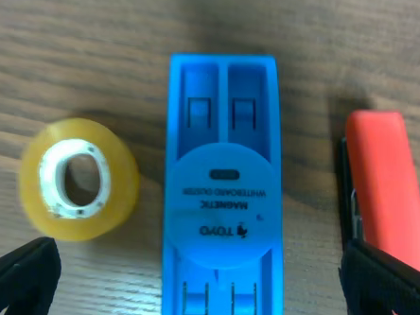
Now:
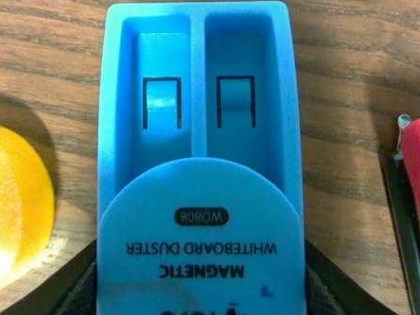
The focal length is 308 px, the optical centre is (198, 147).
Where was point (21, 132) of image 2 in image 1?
[116, 133]
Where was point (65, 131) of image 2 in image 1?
[143, 131]
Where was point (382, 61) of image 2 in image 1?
[339, 88]
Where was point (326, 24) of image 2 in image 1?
[305, 66]
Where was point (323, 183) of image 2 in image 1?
[306, 163]
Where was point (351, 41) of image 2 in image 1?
[320, 76]
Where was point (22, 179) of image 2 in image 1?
[125, 158]
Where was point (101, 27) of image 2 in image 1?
[166, 68]
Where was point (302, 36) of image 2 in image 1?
[290, 73]
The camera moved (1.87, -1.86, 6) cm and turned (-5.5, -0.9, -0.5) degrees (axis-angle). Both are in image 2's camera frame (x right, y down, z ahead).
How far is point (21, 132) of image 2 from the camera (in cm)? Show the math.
In image 1: (116, 133)
Lens distortion: small
Without the rotation = (116, 133) rotated by (5.5, 0.9, 0.5) degrees = (121, 103)
Parallax in x = 121 - 21 = 100 px
Pixels from centre = 121 - 198 = -77 px
Depth = (focal length * move right - pixels from centre * move ahead) / parallax = (308 * 1.87 - (-77) * 6) / 100 = (575.96 - (-462)) / 100 = 1037.96 / 100 = 10.4 cm
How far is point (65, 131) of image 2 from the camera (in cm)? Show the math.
In image 1: (143, 131)
Lens distortion: small
Without the rotation = (143, 131) rotated by (5.5, 0.9, 0.5) degrees = (148, 101)
Parallax in x = 148 - 65 = 83 px
Pixels from centre = 148 - 198 = -50 px
Depth = (focal length * move right - pixels from centre * move ahead) / parallax = (308 * 1.87 - (-50) * 6) / 83 = (575.96 - (-300)) / 83 = 875.96 / 83 = 10.6 cm
